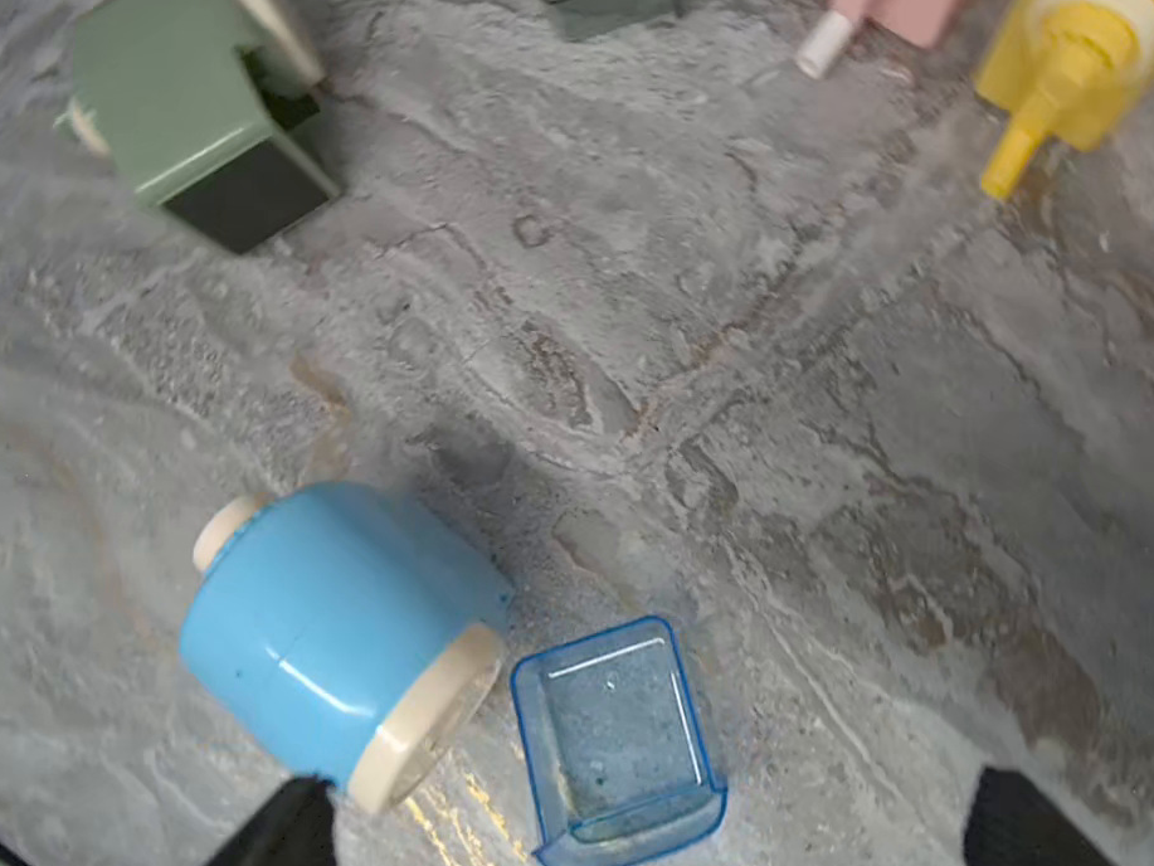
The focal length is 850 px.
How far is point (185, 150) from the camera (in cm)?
26.7
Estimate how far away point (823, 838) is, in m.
0.255
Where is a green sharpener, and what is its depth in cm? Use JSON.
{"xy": [189, 54], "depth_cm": 27.7}
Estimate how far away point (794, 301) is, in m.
0.298
